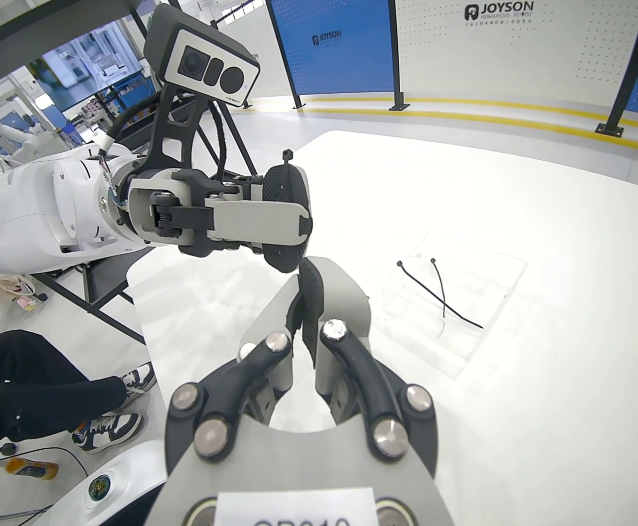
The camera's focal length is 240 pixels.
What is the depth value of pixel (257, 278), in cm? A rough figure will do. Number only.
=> 35
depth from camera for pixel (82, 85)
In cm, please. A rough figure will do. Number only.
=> 244
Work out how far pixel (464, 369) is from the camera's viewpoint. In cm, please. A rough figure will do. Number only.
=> 20
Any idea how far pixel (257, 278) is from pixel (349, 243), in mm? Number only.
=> 139
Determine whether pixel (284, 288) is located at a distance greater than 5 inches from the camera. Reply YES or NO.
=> NO
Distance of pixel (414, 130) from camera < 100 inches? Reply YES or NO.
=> YES
